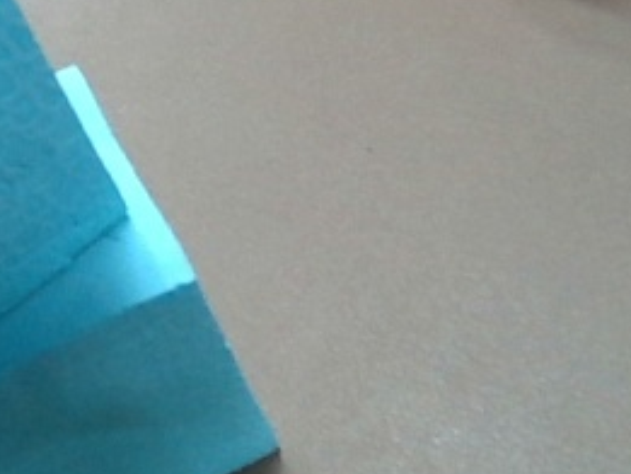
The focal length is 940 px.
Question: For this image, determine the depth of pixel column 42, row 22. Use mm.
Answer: 289

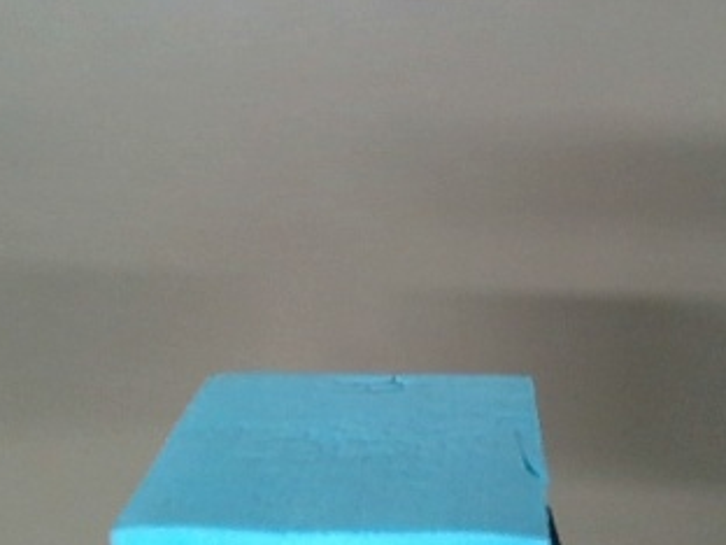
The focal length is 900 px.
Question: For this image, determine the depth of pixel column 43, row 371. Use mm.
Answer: 380

